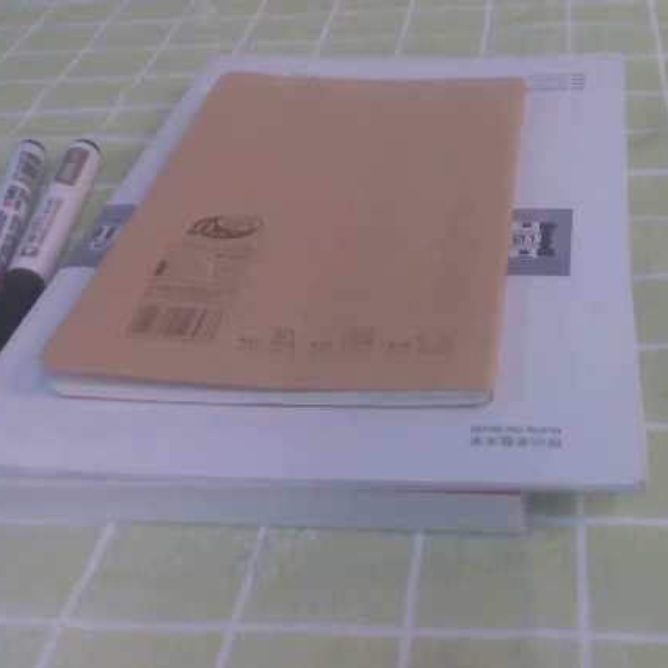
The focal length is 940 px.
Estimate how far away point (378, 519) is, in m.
0.279
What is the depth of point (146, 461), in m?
0.280
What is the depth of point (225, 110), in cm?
42.3
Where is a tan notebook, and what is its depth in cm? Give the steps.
Pixel: (311, 257)
Opposite edges: (122, 236), (507, 243)
Size in pixels = √((507 - 122)² + (243 - 236)²) = 385 px
Physical size ≈ 14.1 cm
Depth = focal length × physical size / size in pixels = 940 × 14.1 / 385 = 34.4 cm
